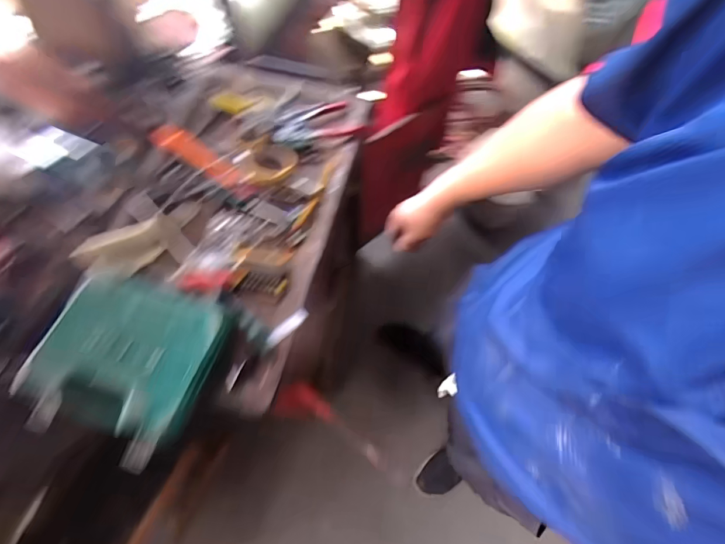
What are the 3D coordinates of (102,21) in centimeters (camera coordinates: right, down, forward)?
(-63.7, -61.4, 93.4)

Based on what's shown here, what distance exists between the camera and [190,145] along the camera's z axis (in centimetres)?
76.7

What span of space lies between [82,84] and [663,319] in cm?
120.5

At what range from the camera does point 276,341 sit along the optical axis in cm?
62.2

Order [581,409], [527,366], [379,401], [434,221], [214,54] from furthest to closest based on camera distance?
1. [379,401]
2. [214,54]
3. [434,221]
4. [527,366]
5. [581,409]

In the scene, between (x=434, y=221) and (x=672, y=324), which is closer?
(x=672, y=324)

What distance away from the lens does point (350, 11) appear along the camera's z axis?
1902 mm

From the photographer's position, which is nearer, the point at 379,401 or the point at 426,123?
the point at 426,123

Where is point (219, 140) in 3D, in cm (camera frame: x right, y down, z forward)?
(-29.3, -26.9, 78.0)

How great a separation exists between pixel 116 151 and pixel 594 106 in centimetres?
101.1

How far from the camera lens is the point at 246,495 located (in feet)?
4.328

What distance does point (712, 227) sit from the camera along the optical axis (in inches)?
6.39

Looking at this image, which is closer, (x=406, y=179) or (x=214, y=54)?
(x=214, y=54)

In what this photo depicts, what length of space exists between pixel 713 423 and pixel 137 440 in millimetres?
637

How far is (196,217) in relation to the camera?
2.392 feet

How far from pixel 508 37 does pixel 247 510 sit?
2134mm

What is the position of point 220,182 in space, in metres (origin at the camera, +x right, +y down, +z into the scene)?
(-0.275, -0.173, 0.735)

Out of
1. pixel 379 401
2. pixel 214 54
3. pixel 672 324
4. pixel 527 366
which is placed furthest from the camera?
pixel 379 401

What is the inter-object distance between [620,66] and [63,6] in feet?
3.829

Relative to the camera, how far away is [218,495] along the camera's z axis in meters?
1.293

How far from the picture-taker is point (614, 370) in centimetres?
20.0

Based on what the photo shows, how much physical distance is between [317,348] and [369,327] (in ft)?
0.769

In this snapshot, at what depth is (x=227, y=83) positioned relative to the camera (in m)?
0.845
